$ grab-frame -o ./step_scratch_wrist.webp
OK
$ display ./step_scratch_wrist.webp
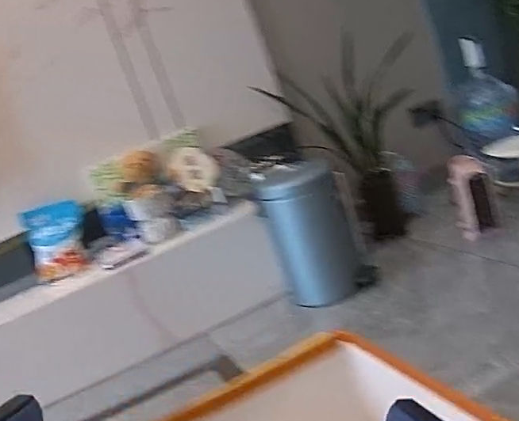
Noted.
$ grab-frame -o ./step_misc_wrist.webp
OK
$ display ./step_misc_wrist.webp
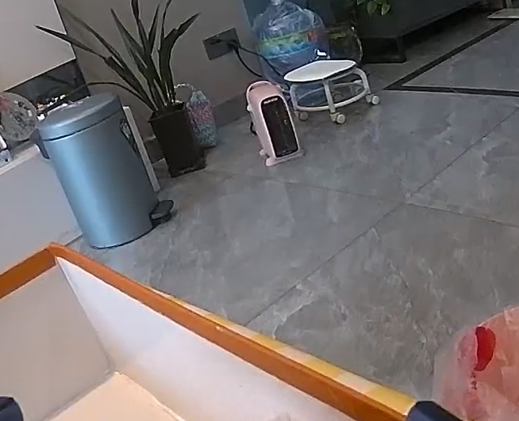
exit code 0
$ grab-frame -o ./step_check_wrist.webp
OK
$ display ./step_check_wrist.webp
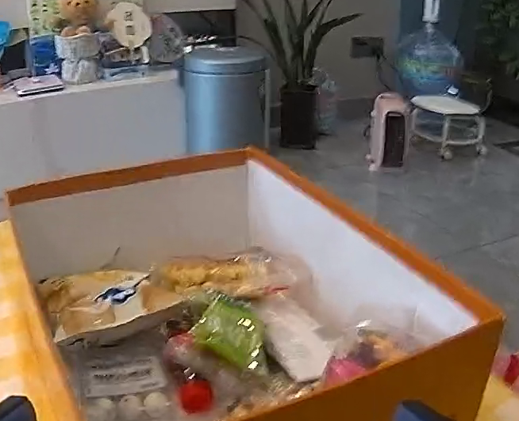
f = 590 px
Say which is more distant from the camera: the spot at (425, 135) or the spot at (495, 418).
the spot at (425, 135)
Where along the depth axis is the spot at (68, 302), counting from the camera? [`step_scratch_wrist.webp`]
approximately 163 cm
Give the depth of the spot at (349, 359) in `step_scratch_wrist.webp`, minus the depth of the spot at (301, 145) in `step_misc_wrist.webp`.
-141 cm
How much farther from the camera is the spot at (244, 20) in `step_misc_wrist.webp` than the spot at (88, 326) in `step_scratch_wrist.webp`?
65 cm
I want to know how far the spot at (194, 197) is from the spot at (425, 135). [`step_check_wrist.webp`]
approximately 175 cm
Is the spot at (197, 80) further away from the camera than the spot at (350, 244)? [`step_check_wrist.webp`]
yes
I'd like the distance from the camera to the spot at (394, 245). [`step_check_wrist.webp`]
approximately 34 cm
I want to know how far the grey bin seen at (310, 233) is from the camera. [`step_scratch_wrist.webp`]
approximately 166 cm
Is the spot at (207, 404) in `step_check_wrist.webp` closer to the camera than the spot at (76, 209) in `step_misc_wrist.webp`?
yes
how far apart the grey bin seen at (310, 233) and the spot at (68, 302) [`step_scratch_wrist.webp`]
approximately 71 cm
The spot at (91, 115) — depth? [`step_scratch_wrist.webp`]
approximately 184 cm
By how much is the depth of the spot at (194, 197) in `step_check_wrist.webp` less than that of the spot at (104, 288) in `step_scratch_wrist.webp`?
117 cm
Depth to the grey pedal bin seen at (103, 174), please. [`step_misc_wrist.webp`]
approximately 153 cm
